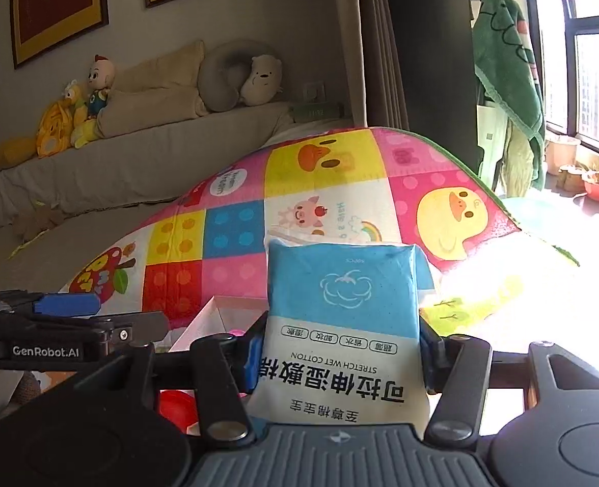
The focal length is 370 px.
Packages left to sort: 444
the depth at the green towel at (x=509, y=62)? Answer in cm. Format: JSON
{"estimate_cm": 114.8}
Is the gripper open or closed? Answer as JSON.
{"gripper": "open, with a package between the jaws"}
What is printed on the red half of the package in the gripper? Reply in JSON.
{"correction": "The package is blue and white, not red", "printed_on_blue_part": "a white cotton outline"}
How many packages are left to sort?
There are 444 packages left to sort.
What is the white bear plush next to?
A grey neck pillow
